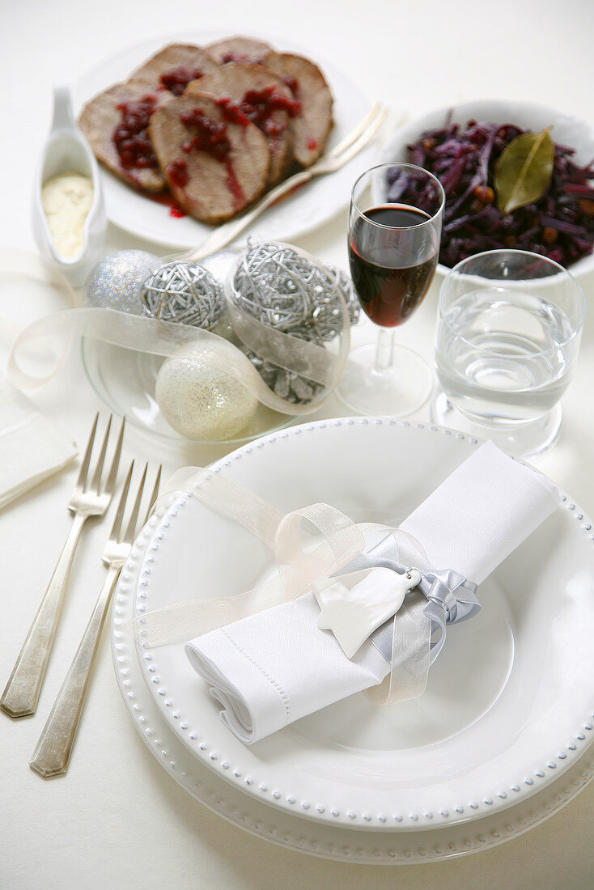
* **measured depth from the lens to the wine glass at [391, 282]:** 74.1 centimetres.
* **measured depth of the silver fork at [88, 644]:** 67.6 centimetres.
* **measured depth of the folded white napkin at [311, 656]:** 60.9 centimetres.
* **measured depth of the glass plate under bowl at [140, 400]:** 80.2 centimetres.
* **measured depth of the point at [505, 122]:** 94.2 centimetres.
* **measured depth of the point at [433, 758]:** 60.8 centimetres.
